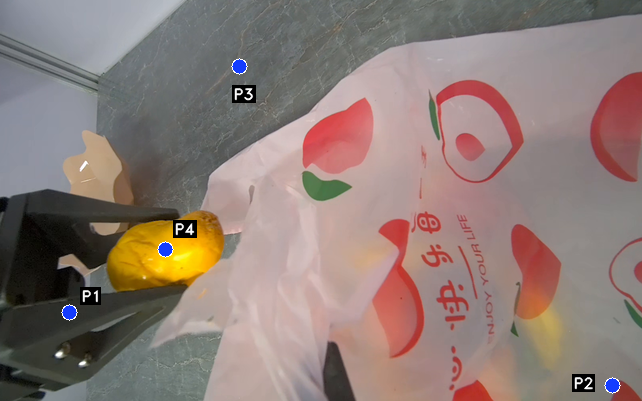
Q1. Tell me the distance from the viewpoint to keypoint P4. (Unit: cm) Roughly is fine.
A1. 16 centimetres

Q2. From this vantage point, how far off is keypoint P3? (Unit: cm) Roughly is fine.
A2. 39 centimetres

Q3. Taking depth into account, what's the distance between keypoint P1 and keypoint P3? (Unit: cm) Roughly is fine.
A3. 35 centimetres

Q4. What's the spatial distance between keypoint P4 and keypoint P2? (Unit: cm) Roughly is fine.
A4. 28 centimetres

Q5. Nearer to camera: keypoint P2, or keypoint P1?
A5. Keypoint P1

